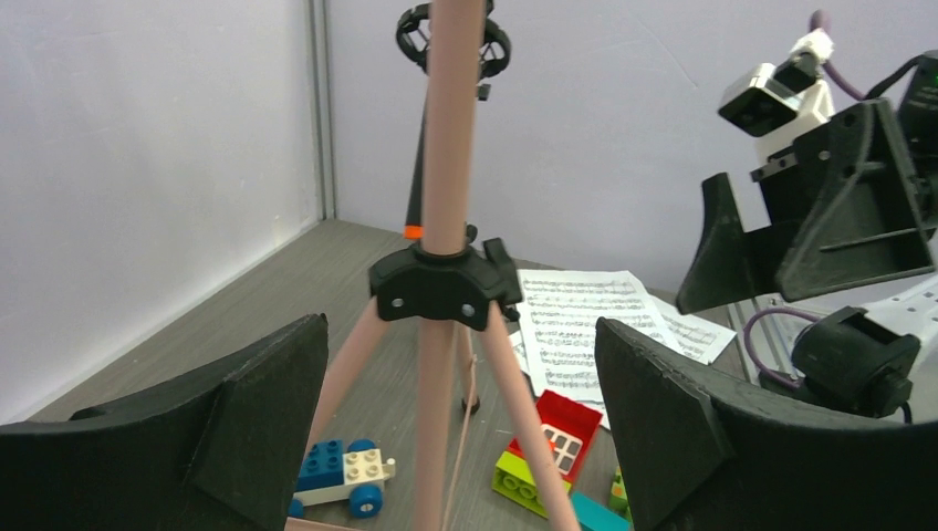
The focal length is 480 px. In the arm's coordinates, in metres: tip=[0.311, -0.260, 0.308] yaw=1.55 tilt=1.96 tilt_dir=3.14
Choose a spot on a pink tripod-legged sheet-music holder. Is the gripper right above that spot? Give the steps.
Pink tripod-legged sheet-music holder: pixel (440, 216)
Spot straight below the gripper: below the picture
Gap right in the picture ~ -0.009 m
Gap up in the picture ~ 0.066 m
Picture right, in the arm's axes = (cos(yaw), sin(yaw)) = (cos(1.55), sin(1.55)) = (0.021, 1.000)
Picture up, in the arm's axes = (-sin(yaw), cos(yaw)) = (-1.000, 0.021)
Move = gap right * picture right + gap up * picture up = -0.009 * (0.021, 1.000) + 0.066 * (-1.000, 0.021) = (-0.066, -0.008) m
New position = tip + move = (0.311, -0.260) + (-0.066, -0.008) = (0.245, -0.268) m
Distance to move = sqrt((-0.066)**2 + (-0.008)**2) = 0.066 m
Lined up (within 0.02 m)? 0.066 >= 0.02, so no
